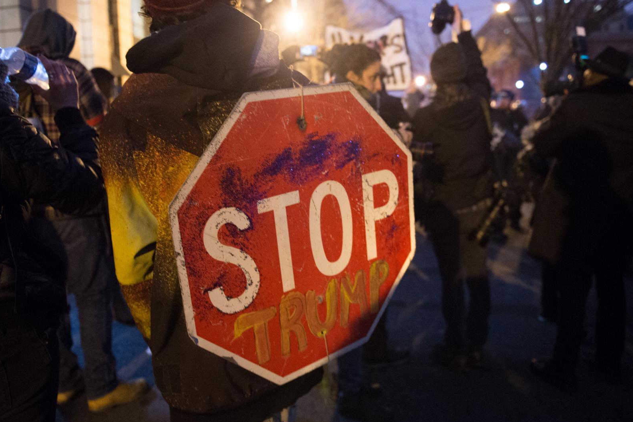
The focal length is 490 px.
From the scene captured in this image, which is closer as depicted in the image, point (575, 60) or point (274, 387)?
point (274, 387)

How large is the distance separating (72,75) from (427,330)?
3.30 m

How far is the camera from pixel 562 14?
12991mm

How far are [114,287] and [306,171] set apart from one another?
9.61ft

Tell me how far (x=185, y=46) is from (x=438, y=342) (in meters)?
3.31

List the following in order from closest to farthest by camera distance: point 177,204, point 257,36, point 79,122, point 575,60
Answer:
point 177,204 → point 257,36 → point 79,122 → point 575,60

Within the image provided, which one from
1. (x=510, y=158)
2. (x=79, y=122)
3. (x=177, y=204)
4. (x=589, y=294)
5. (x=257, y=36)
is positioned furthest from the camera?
(x=510, y=158)

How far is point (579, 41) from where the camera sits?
3.79 metres

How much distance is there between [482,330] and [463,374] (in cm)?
33

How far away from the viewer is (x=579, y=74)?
11.4ft

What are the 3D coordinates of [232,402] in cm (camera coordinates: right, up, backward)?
(-22, -50, -129)

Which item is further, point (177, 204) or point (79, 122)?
point (79, 122)

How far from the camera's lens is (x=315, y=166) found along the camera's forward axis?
1.18 metres

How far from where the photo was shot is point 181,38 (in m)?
1.14

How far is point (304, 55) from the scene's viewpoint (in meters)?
6.10

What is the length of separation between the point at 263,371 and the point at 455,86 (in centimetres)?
270

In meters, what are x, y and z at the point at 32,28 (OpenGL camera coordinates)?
(-1.72, 1.11, -2.89)

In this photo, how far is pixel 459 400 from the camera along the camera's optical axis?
3.12 meters

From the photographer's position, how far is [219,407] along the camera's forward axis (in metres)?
1.28

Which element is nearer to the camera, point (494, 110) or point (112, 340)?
point (112, 340)

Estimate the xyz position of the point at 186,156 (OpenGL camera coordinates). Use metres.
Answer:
(-0.33, 0.14, -1.22)

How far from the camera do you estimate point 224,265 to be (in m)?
1.08

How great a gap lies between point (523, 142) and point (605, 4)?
299 inches
